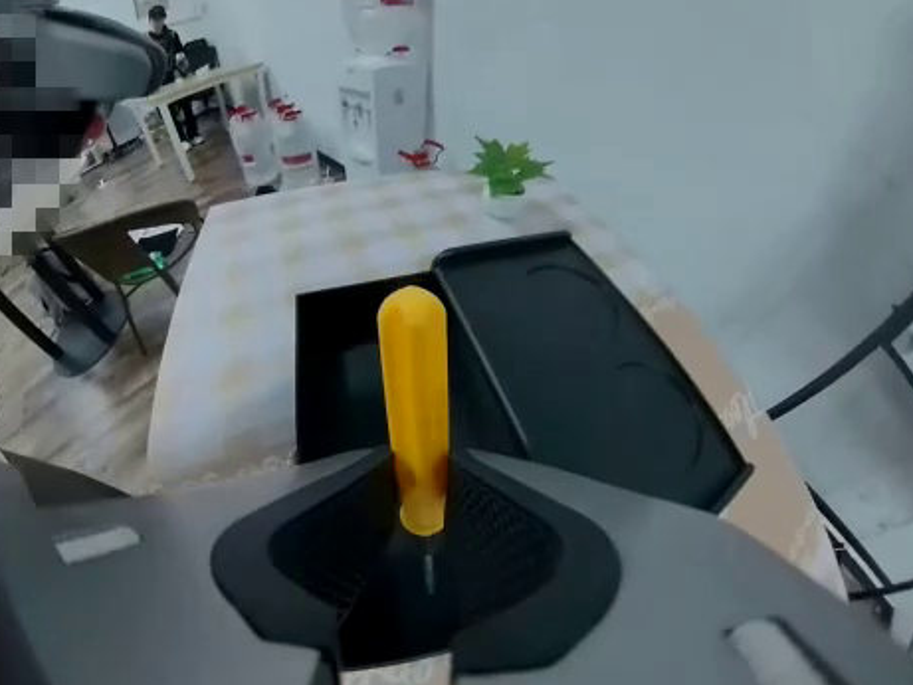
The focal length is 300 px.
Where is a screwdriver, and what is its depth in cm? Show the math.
Pixel: (414, 398)
Edges: (387, 413), (448, 411)
Size in the image = √((448 - 387)² + (413 - 411)²) = 61 px
Real size ≈ 2.1 cm
Depth = focal length × real size / size in the image = 300 × 2.1 / 61 = 10.3 cm
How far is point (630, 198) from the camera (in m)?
0.784
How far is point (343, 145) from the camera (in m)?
1.288
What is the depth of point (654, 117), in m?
0.611
